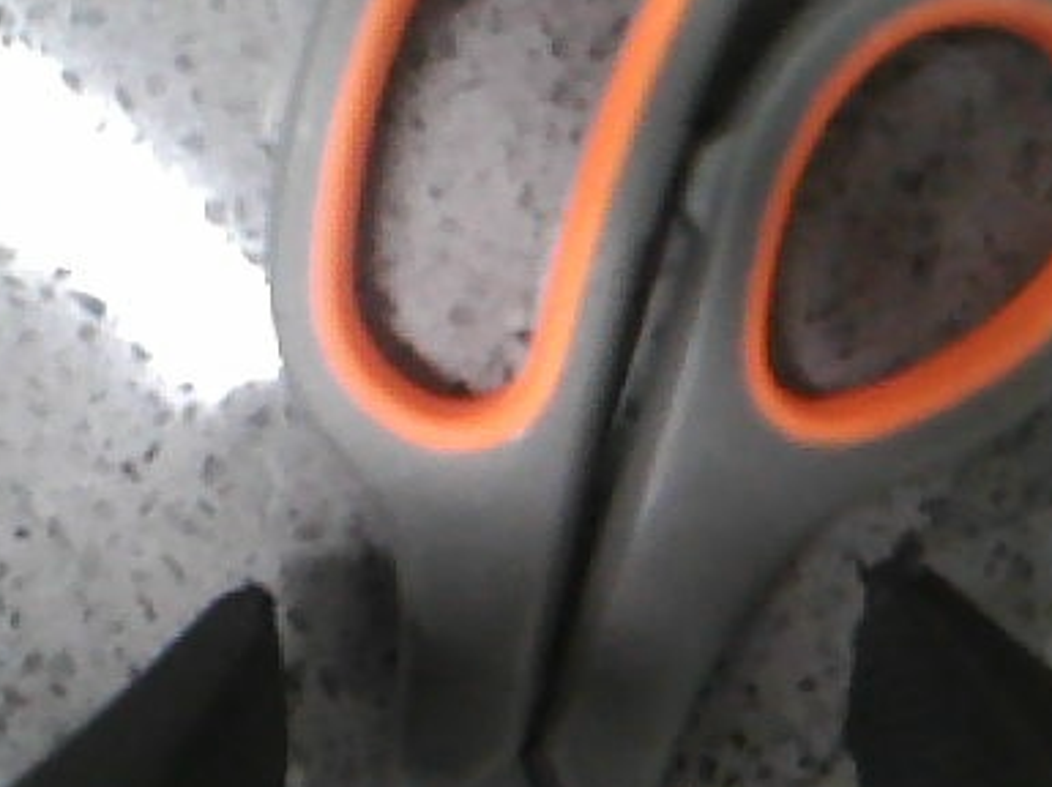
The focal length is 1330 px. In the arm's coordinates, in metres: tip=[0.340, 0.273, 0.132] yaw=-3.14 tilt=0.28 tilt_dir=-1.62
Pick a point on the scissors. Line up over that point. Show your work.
Scissors: at (577, 588)
Going straight down, the gripper lands at: (585, 663)
Gap right in the picture ≈ -0.001 m
Gap up in the picture ≈ 0.007 m
Picture right, in the arm's axes = (cos(yaw), sin(yaw)) = (cos(-3.14), sin(-3.14)) = (-1.000, -0.002)
Picture up, in the arm's axes = (-sin(yaw), cos(yaw)) = (0.002, -1.000)
Move = gap right · picture right + gap up · picture up = -0.001 · (-1.000, -0.002) + 0.007 · (0.002, -1.000) = (0.001, -0.007) m
Target = tip + move = (0.340, 0.273) + (0.001, -0.007) = (0.341, 0.266) m
Distance to move = √(0.001² + (-0.007)²) = 0.007 m
Lined up already (within 0.02 m)? 0.007 < 0.02, so yes
